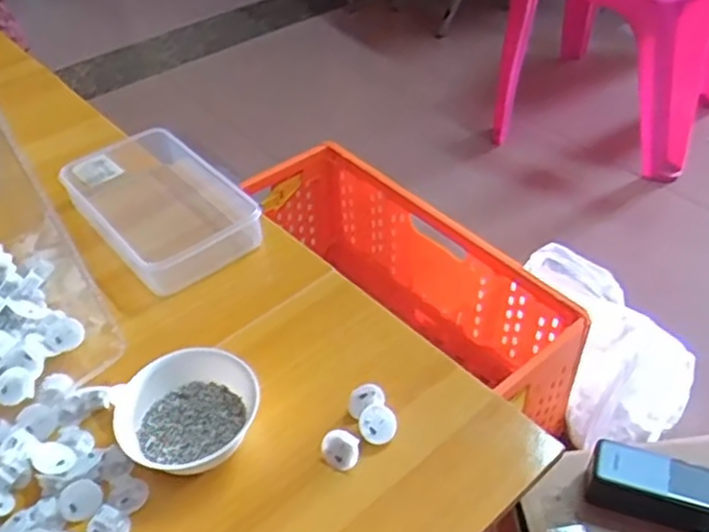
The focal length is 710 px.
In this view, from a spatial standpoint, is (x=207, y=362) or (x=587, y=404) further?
(x=587, y=404)

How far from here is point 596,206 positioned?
1486 millimetres

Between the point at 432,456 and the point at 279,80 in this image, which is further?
the point at 279,80

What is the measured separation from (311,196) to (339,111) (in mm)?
732

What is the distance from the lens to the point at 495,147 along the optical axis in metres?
1.57

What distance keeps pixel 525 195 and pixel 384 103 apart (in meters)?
0.59

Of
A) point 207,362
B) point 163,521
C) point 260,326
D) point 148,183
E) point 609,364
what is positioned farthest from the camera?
point 609,364

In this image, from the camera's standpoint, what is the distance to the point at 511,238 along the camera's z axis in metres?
1.65

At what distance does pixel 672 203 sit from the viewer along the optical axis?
4.120 ft

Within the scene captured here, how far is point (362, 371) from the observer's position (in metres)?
0.68

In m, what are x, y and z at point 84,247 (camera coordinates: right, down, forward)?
(-0.306, -0.021, 0.799)

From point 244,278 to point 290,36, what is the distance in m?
1.23

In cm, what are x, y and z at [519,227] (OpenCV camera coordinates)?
(37.7, -8.9, 161.6)

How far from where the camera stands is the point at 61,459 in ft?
1.92

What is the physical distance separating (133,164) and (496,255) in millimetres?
513

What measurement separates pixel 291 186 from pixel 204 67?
779 millimetres

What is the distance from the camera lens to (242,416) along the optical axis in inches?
23.76

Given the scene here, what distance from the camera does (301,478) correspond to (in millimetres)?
583

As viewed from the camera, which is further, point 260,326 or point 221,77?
point 221,77

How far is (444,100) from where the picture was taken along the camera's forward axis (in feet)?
6.45

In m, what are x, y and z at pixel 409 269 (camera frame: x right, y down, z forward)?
(0.095, 0.006, 1.211)

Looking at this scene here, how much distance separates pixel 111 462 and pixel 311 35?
4.833 feet

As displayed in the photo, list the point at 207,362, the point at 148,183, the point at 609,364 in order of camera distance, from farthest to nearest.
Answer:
the point at 609,364, the point at 148,183, the point at 207,362
